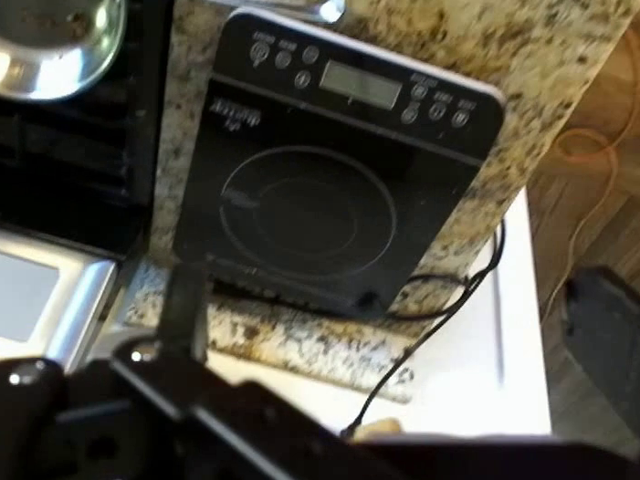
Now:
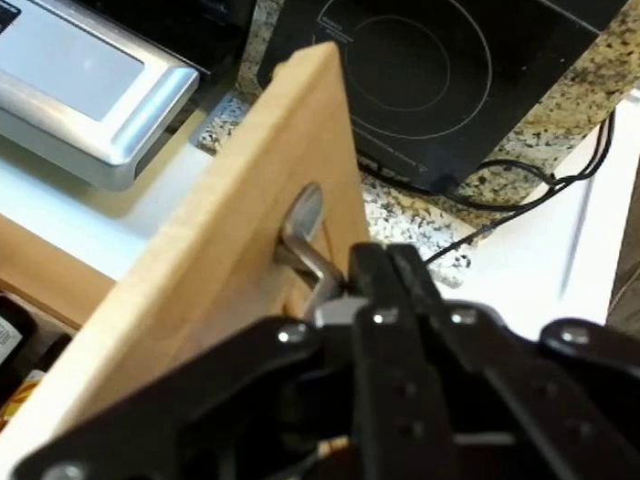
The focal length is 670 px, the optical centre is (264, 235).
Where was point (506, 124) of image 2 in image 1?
[418, 249]
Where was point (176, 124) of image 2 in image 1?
[104, 312]
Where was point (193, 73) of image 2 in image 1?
[109, 265]
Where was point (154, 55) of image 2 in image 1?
[66, 257]
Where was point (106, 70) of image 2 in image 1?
[21, 285]
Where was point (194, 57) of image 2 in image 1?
[106, 244]
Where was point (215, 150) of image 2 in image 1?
[141, 324]
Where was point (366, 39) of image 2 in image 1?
[272, 201]
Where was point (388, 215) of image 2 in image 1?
[326, 348]
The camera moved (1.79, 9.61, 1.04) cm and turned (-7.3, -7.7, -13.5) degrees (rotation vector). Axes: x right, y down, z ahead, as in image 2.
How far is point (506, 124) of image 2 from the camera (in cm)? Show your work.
In image 1: (418, 249)
Lens distortion: small
With the camera's turn undone = (418, 249) rotated by (7.3, 7.7, 13.5) degrees = (518, 211)
Shift in y = 211 - 124 = 87 px
Pixels from centre = 211 - 235 = -24 px
Depth = (focal length × move down - pixels from centre × move ahead) / shift = (670 × 9.61 - (-24) × 1.04) / 87 = (6438.7 - (-24.96)) / 87 = 6463.66 / 87 = 74.3 cm
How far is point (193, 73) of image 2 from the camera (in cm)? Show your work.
In image 1: (109, 265)
Lens distortion: small
With the camera's turn undone = (109, 265) rotated by (7.3, 7.7, 13.5) degrees = (208, 154)
Shift in y = 154 - 73 = 81 px
Pixels from centre = 154 - 235 = -81 px
Depth = (focal length × move down - pixels from centre × move ahead) / shift = (670 × 9.61 - (-81) × 1.04) / 81 = (6438.7 - (-84.24)) / 81 = 6522.94 / 81 = 80.5 cm
